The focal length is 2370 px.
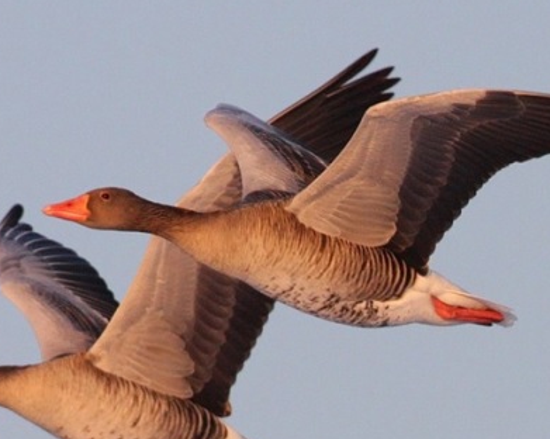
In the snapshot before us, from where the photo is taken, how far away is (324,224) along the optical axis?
793 inches

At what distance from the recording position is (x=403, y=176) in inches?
792

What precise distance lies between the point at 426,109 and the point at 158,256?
305cm

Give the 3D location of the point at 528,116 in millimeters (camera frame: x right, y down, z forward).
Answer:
(2114, -863, 19833)

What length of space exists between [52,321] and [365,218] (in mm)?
3849

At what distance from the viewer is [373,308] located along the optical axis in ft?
66.8

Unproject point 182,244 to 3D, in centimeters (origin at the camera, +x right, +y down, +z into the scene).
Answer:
(-79, 21, 2022)

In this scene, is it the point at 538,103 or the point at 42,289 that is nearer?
the point at 538,103

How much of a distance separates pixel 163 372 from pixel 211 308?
2.62ft

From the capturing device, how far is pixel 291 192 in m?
21.2

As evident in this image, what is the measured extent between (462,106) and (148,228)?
9.86 feet

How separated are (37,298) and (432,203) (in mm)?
4665

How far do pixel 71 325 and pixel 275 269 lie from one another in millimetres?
3290

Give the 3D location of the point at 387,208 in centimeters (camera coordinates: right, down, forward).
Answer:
(96, -9, 2026)

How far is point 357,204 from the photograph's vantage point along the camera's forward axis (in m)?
20.2

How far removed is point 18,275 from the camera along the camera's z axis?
2383 centimetres

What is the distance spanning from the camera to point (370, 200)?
2016 centimetres

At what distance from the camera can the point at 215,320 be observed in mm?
21225

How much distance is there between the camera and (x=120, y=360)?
67.4 ft
